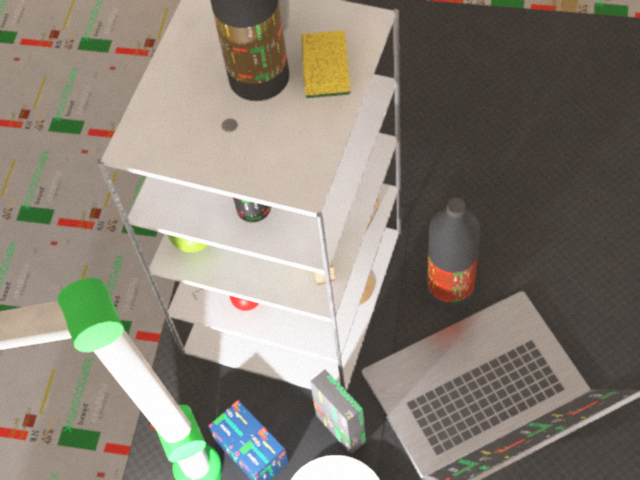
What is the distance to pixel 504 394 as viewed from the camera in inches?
77.43

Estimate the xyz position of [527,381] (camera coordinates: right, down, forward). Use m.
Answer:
(0.375, 0.256, 1.976)

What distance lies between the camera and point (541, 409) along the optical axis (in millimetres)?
1949

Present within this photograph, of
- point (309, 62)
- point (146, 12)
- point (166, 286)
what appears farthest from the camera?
point (146, 12)

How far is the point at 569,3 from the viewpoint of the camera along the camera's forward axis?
299.1 cm

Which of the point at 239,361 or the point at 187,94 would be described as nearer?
the point at 187,94

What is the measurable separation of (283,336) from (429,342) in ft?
0.997

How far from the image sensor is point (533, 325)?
2032 mm

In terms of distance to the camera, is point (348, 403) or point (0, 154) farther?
point (0, 154)

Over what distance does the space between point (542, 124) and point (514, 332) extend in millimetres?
491

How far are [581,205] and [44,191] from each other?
1588 mm

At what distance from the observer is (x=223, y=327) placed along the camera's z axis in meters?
1.902

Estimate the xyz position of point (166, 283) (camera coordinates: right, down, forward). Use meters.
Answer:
(-0.408, 0.116, 2.909)

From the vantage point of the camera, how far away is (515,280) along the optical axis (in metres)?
2.098

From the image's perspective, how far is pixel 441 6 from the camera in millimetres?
2455

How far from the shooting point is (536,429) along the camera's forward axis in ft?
6.026

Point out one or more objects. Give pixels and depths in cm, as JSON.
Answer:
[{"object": "sponge", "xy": [325, 64], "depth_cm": 153.2}, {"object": "box", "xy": [338, 411], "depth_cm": 181.2}]

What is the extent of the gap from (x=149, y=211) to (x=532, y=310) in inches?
30.89
